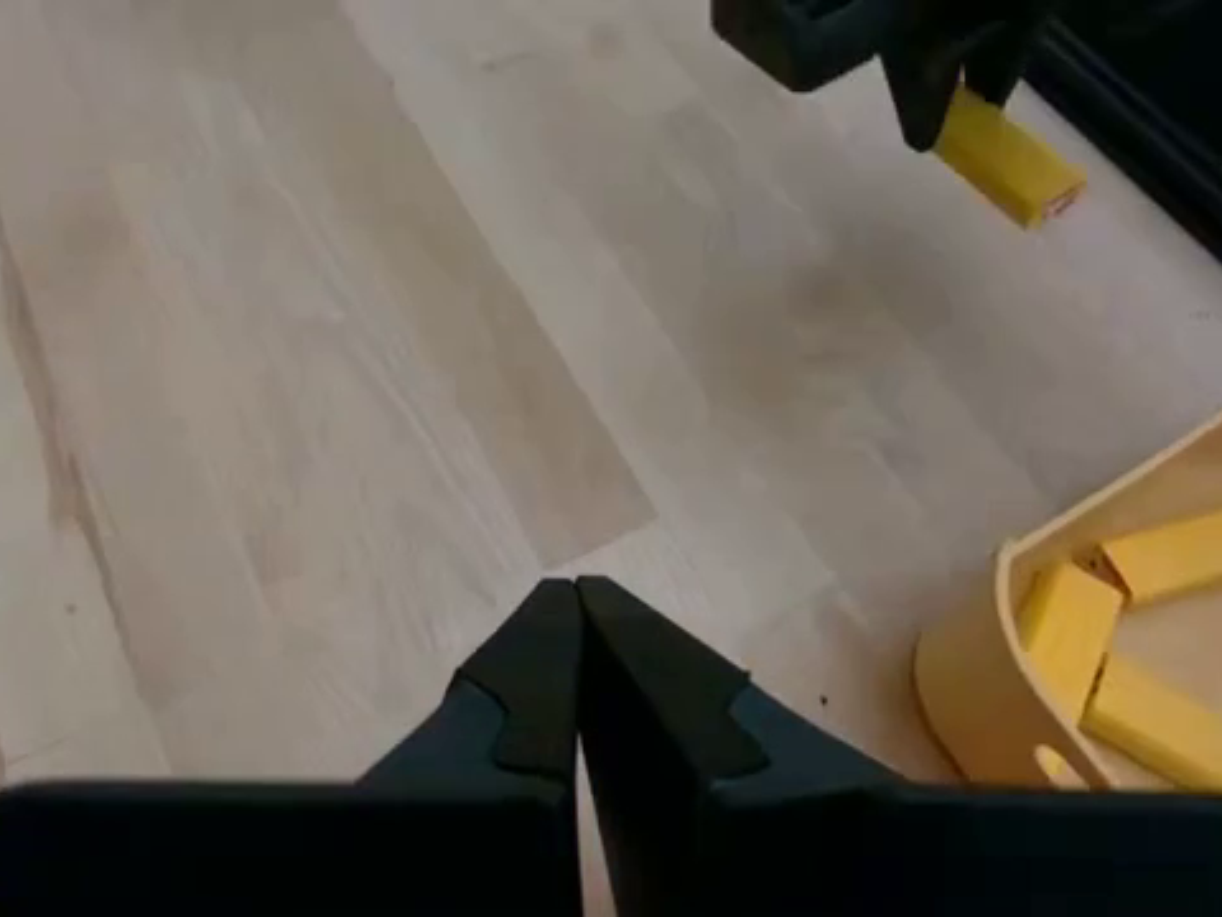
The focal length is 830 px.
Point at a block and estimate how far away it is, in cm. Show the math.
Location: (1172, 559)
Opposite edges: (1195, 517), (1212, 581)
Size in pixels = √((1212 − 1195)² + (581 − 517)²) = 66 px
Physical size ≈ 2.3 cm
Depth = focal length × physical size ÷ size in pixels = 830 × 2.3 ÷ 66 = 28.9 cm
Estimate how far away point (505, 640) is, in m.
0.08
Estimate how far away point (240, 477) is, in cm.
30.4
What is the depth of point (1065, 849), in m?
0.04
